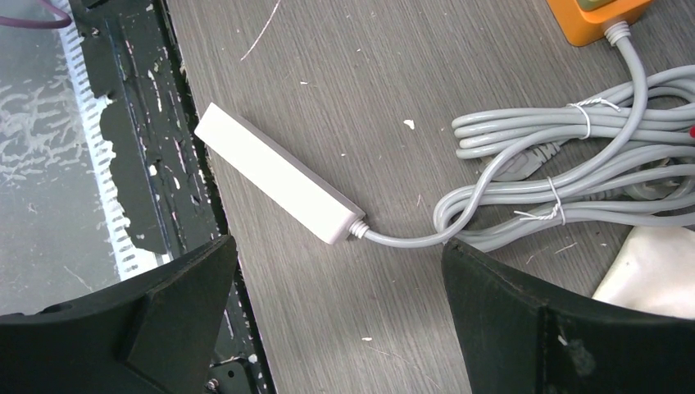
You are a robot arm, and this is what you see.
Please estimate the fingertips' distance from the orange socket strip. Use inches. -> 9.5
